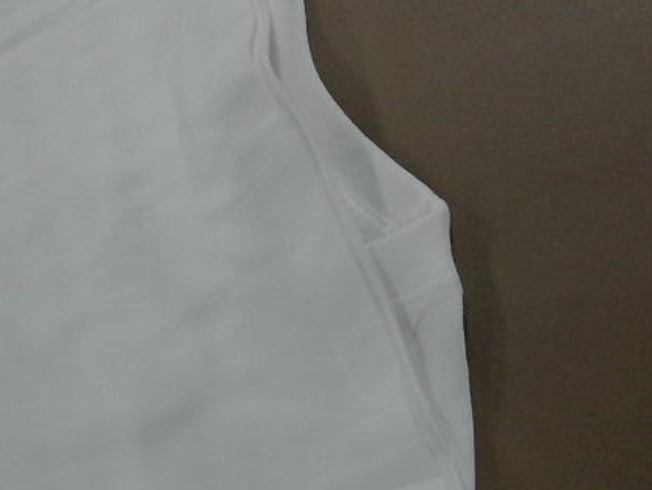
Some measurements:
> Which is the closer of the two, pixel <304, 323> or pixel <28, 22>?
pixel <304, 323>
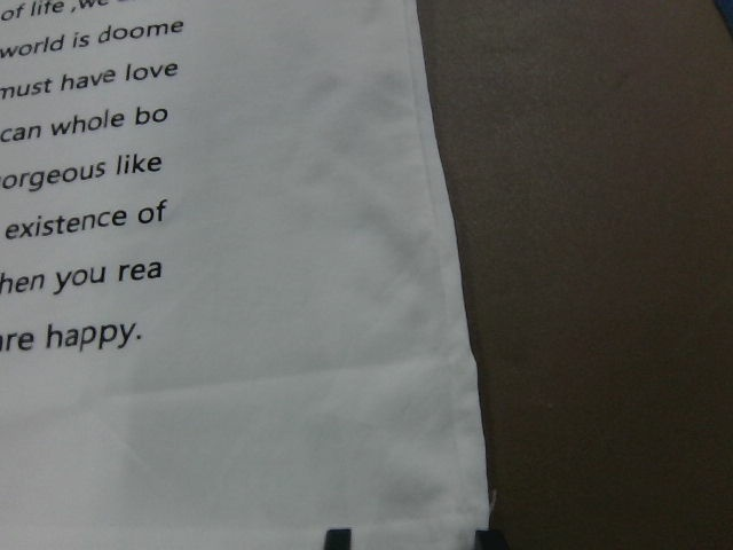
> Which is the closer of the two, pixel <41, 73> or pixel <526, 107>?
pixel <526, 107>
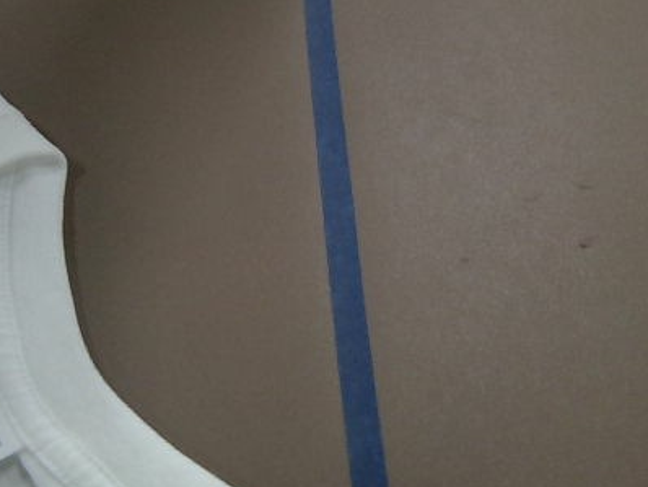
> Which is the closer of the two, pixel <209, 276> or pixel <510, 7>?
pixel <209, 276>
